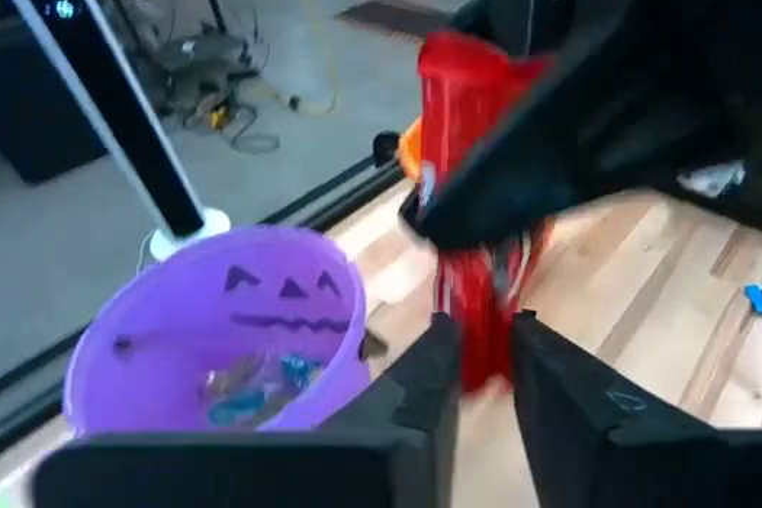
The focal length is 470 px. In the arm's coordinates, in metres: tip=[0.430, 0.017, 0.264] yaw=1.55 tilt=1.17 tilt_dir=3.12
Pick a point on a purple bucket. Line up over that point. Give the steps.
Purple bucket: at (256, 292)
Where the gripper would land: (485, 333)
Gap right in the picture ≈ -0.166 m
Gap up in the picture ≈ 0.193 m
Picture right, in the arm's axes = (cos(yaw), sin(yaw)) = (cos(1.55), sin(1.55)) = (0.021, 1.000)
Picture up, in the arm's axes = (-sin(yaw), cos(yaw)) = (-1.000, 0.021)
Move = gap right · picture right + gap up · picture up = -0.166 · (0.021, 1.000) + 0.193 · (-1.000, 0.021) = (-0.196, -0.162) m
New position = tip + move = (0.430, 0.017) + (-0.196, -0.162) = (0.234, -0.145) m
Distance to move = √((-0.196)² + (-0.162)²) = 0.254 m
Lined up to begin with (within 0.02 m)? 0.254 ≥ 0.02, so no
